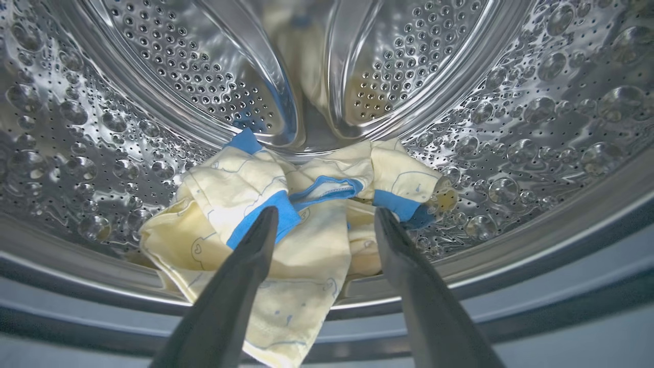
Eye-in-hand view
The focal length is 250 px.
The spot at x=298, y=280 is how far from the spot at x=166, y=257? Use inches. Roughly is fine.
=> 4 inches.
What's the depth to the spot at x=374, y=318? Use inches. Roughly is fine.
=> 6 inches.
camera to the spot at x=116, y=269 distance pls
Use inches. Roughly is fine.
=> 7 inches.
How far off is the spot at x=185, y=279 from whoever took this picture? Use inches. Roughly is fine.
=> 7 inches.
